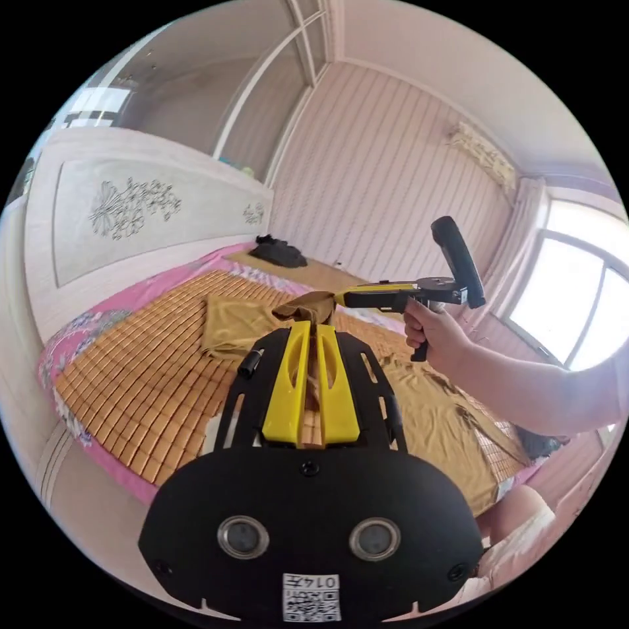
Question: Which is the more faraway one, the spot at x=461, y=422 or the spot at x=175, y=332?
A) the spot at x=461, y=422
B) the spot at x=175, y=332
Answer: A

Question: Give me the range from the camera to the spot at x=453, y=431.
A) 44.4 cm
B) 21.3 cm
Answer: A

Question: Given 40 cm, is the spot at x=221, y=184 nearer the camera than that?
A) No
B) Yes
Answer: A

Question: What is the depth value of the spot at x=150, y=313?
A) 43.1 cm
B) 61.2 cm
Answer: A

